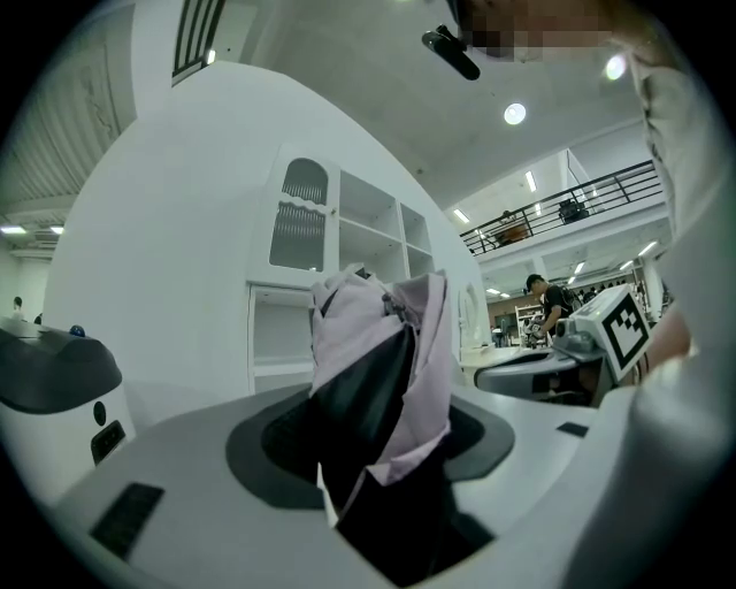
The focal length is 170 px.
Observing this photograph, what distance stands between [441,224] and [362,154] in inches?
45.00

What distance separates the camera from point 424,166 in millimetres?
4127

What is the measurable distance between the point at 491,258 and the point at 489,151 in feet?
9.40

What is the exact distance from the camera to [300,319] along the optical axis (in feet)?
2.39

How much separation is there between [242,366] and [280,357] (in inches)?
10.40

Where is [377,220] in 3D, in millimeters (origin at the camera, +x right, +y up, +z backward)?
(54, 487, -1080)

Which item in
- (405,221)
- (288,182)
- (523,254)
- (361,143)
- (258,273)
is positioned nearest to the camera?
(258,273)

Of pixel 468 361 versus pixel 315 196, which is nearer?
pixel 315 196

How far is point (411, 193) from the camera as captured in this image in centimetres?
160.9

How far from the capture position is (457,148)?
11.345 ft

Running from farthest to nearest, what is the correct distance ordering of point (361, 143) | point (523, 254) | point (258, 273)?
point (523, 254)
point (361, 143)
point (258, 273)

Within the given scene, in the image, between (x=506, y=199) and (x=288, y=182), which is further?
(x=506, y=199)

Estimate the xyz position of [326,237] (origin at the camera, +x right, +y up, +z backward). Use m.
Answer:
(-0.159, 0.210, -0.609)

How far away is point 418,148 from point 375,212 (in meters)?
4.30

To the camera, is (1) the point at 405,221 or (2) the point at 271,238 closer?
(2) the point at 271,238

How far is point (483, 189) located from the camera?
392.1 centimetres

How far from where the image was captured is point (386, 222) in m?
1.01

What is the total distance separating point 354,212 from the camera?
3.466 ft

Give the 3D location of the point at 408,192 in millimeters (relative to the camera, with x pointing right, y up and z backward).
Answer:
(396, 1029, -1580)

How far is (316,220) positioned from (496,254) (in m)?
4.31

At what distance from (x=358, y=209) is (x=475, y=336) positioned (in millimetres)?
1730

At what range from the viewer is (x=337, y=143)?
1126 mm

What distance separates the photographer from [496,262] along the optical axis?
3548 mm
